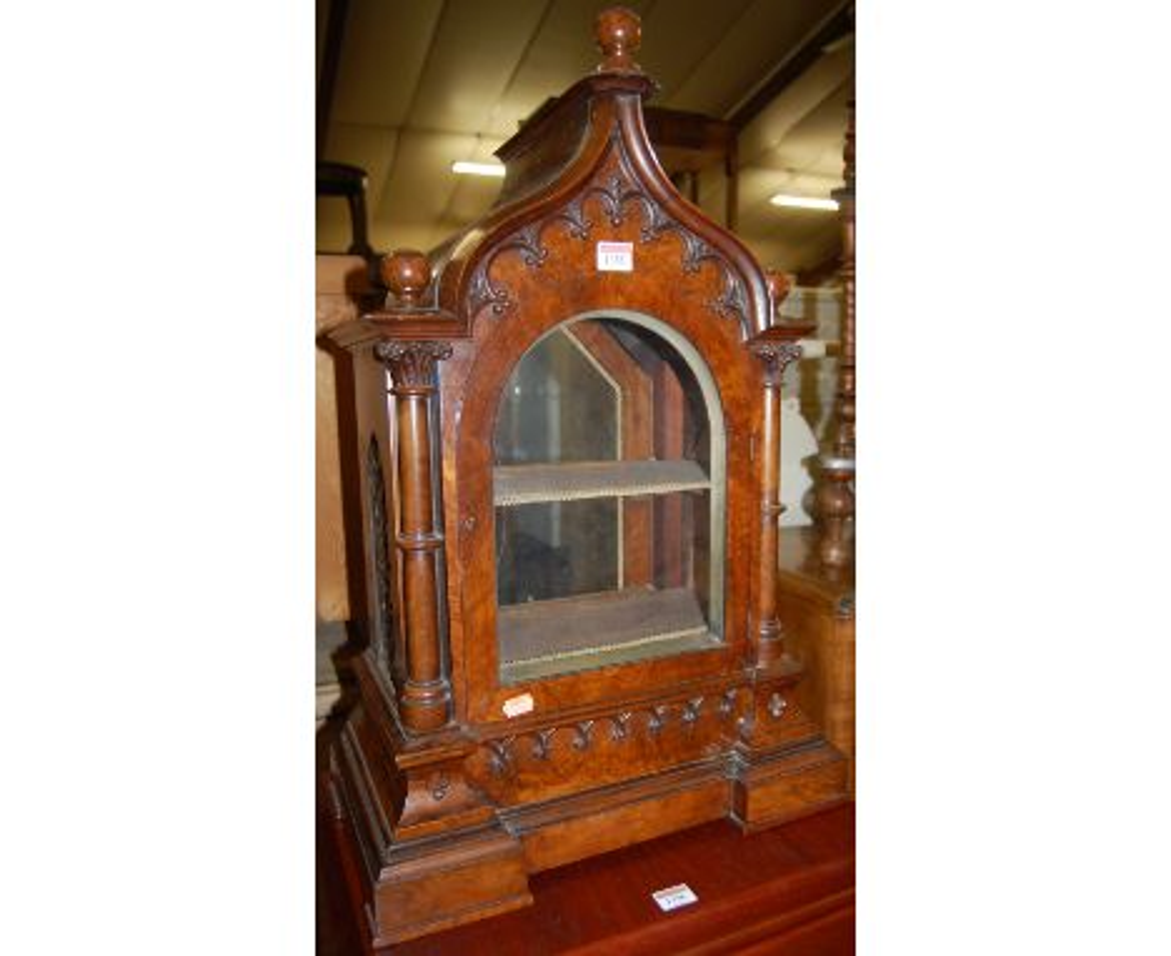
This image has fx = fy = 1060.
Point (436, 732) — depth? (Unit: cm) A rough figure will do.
78cm
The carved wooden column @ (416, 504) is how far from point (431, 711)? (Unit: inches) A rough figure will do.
6in
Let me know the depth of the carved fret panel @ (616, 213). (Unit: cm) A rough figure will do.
80cm
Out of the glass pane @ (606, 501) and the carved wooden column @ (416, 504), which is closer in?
the carved wooden column
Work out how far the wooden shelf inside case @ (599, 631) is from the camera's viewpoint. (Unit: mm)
885mm
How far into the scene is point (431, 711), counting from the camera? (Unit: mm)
778mm
